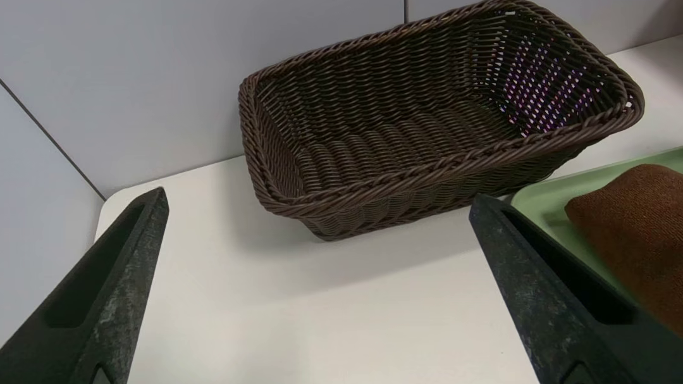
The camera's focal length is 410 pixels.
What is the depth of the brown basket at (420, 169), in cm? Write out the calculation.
Actual span: about 29.6 cm
Edges: (248, 168), (614, 63)
Span in the image = sqrt((614 - 248)^2 + (168 - 63)^2) = 381 px
Depth = focal length * actual span / span in the image = 410 * 29.6 / 381 = 31.9 cm
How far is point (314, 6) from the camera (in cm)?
38.7
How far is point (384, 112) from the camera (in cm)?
45.8
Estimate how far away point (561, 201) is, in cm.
35.6
